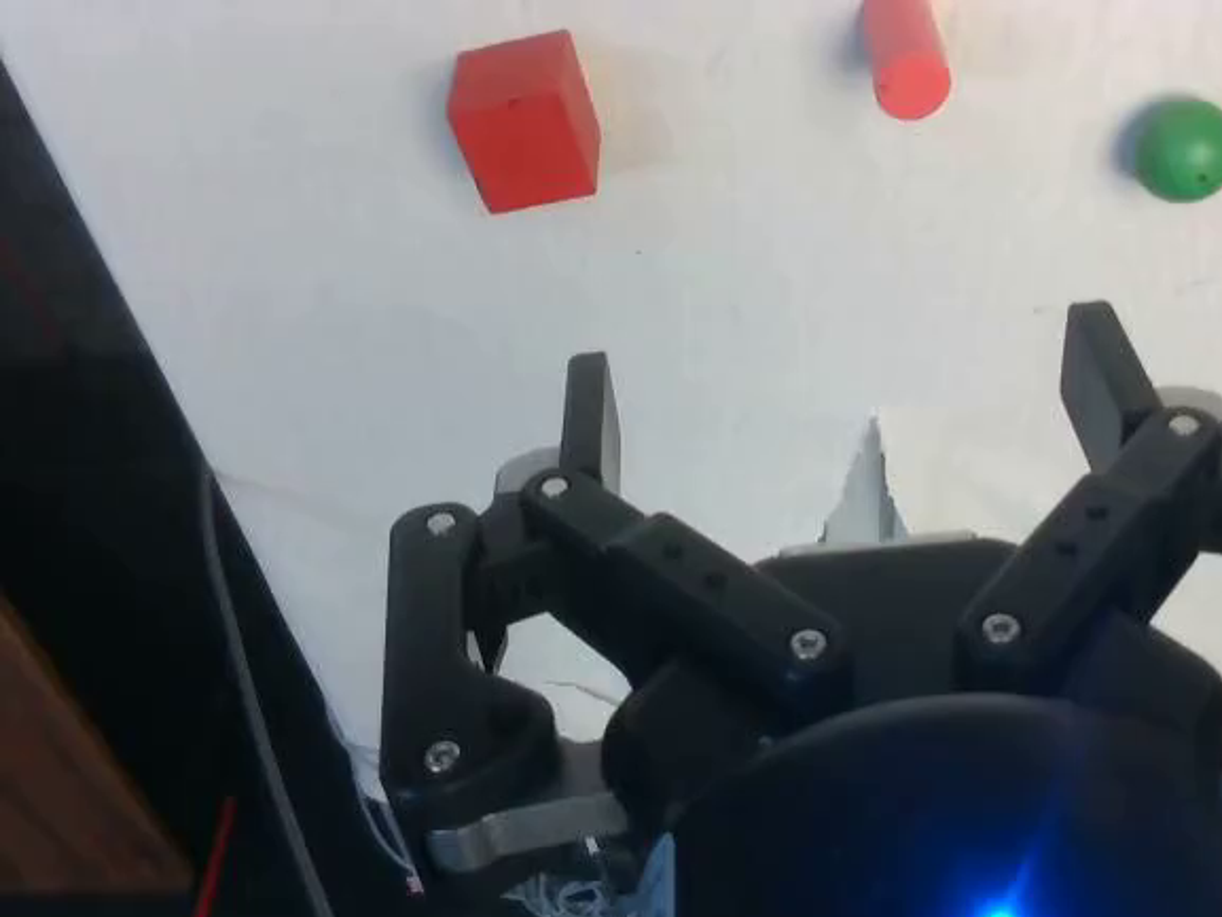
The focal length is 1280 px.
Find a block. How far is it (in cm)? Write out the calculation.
Pixel: (519, 106)
Edges: (457, 139), (591, 108)
Size in pixels = √((591 - 457)² + (139 - 108)²) = 138 px
Actual size ≈ 6.0 cm
Distance = focal length · actual size / size in pixels = 1280 · 6.0 / 138 = 55.7 cm
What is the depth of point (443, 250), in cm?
62.5
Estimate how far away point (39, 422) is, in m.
1.496
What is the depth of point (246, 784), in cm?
115.5
